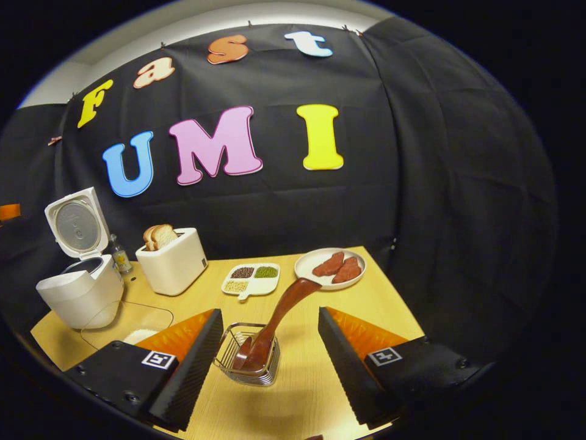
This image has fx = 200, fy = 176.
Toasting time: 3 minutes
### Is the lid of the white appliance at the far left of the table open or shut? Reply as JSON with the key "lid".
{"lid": "open"}

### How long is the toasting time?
The toasting time is 3 minutes.

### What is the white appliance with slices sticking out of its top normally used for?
Toasting bread

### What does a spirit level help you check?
It helps you check whether a surface is level or upright.

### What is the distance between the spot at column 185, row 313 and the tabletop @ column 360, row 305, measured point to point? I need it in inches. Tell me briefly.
16.2 inches

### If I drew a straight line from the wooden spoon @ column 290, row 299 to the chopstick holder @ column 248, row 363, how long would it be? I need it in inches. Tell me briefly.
Approximately 4.6 inches.

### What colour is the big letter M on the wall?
Pinkish purple

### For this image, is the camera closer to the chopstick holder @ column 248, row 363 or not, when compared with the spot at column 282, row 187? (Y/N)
Y

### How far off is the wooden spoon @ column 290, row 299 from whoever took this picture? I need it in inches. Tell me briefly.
Close to 8.9 inches.

